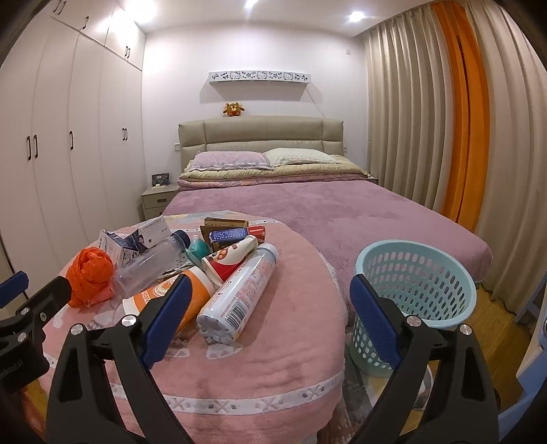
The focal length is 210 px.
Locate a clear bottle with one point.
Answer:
(150, 266)

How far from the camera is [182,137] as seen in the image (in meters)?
1.956

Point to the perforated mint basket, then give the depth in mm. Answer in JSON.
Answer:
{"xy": [417, 294], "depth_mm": 423}

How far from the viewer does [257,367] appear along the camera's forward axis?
18.1 cm

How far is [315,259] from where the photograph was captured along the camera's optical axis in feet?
1.174

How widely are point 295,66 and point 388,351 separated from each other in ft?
8.988

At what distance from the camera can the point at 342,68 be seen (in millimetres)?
2099

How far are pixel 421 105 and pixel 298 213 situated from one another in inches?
66.58

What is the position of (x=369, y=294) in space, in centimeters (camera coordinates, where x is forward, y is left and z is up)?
(8.9, -4.6, -3.5)

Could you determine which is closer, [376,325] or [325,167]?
[376,325]

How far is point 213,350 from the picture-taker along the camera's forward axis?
198mm

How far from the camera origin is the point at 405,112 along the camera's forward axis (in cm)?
166.2

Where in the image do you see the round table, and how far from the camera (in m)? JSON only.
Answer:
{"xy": [274, 342], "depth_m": 0.213}

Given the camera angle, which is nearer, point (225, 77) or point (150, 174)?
point (225, 77)

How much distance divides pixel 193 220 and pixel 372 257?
43.9 centimetres

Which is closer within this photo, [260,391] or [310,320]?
[260,391]

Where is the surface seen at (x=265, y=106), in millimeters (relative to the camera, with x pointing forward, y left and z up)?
(2167, 98, 1325)

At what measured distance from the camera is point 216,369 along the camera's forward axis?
0.175m

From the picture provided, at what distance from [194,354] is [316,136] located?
95.12 inches

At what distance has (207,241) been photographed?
379 millimetres

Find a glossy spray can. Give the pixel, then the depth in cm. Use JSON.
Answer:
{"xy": [239, 290], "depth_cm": 22.8}
